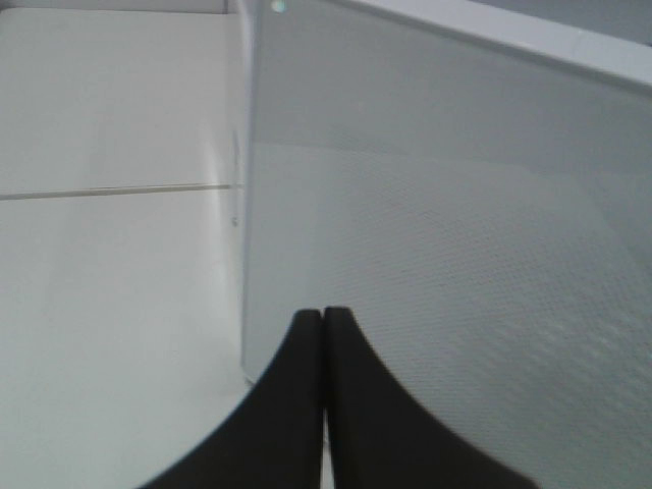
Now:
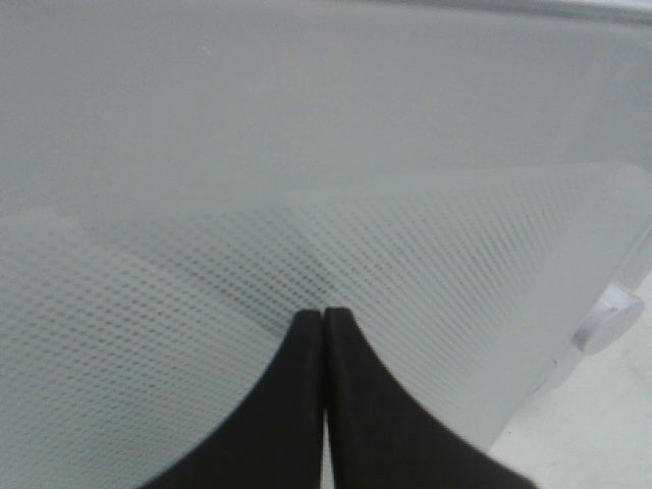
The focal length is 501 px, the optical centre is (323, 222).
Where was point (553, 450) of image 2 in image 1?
out of view
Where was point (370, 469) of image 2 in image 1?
on the gripper
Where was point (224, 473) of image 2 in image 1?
on the gripper
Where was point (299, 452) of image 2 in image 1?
on the gripper
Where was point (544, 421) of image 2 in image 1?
out of view
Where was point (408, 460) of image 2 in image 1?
on the gripper
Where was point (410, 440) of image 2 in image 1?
on the gripper
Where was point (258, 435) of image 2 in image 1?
on the gripper
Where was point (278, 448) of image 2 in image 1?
on the gripper
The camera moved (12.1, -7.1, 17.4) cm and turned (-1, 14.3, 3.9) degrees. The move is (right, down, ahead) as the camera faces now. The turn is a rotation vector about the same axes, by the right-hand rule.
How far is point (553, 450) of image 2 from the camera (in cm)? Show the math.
Same point in image 1: out of view, so can't triangulate
Depth by eye ≈ 31.9 cm
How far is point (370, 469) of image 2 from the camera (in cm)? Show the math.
Same point in image 1: it moves with the camera, so can't triangulate
Depth by eye ≈ 6.1 cm
